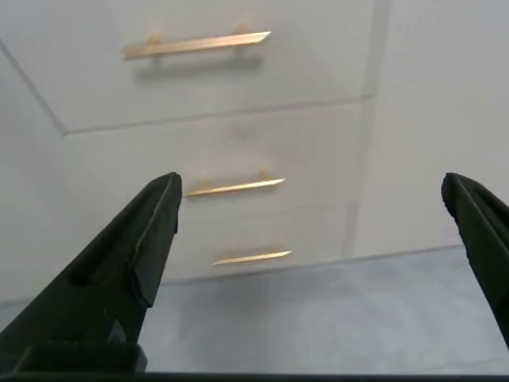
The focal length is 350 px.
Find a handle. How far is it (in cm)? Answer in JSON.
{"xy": [157, 48], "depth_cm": 35.9}
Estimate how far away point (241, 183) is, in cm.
54.2
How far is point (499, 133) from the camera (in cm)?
52.9
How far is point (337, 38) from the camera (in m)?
0.379
